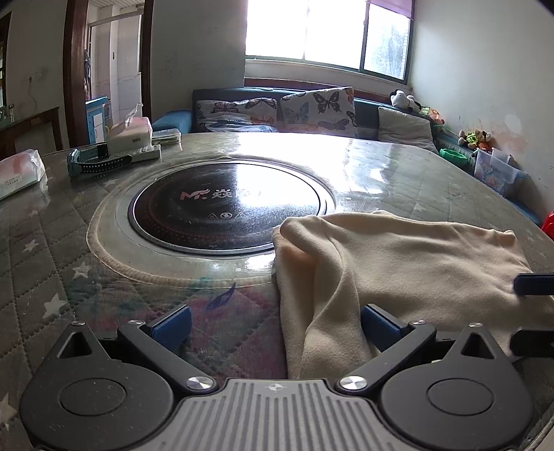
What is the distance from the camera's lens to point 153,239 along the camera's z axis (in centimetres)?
22.8

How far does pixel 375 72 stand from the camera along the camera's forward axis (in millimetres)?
2632

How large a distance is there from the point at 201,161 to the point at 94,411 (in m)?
0.413

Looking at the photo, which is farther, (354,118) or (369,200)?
(354,118)

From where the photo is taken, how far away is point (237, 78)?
1877 mm

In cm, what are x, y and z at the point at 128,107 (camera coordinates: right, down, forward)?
(-238.7, -194.9, 347.7)

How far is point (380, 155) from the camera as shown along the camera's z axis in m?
0.529

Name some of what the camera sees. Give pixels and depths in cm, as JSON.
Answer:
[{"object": "round table", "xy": [399, 164], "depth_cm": 49.5}]

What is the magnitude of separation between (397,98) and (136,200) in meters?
2.569

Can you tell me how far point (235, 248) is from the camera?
0.738ft

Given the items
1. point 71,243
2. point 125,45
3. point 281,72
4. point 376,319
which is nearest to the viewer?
point 376,319

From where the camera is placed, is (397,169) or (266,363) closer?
(266,363)

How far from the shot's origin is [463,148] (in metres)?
1.846

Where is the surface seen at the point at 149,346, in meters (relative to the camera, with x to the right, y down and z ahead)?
(-0.041, 0.038, 0.070)

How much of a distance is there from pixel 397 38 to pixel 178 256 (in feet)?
11.824

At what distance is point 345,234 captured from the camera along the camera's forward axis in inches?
8.00

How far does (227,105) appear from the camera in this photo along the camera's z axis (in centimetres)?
174.7

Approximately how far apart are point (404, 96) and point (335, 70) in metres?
0.816
